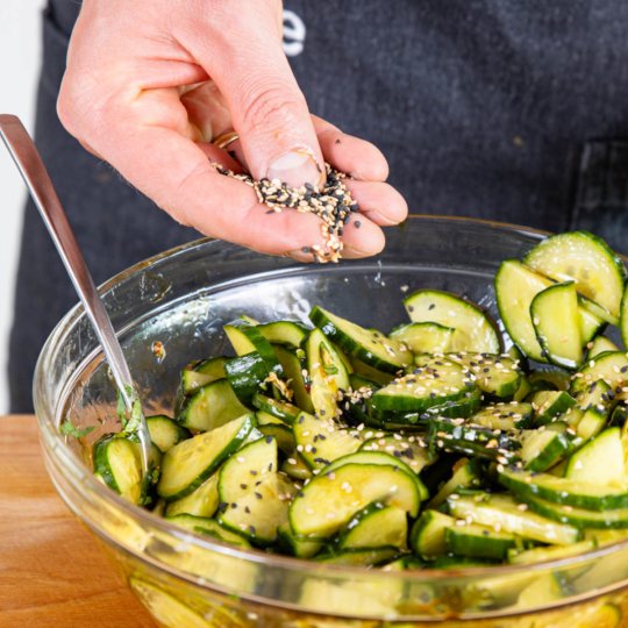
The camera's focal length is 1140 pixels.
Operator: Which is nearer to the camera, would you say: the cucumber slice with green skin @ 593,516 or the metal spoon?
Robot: The cucumber slice with green skin
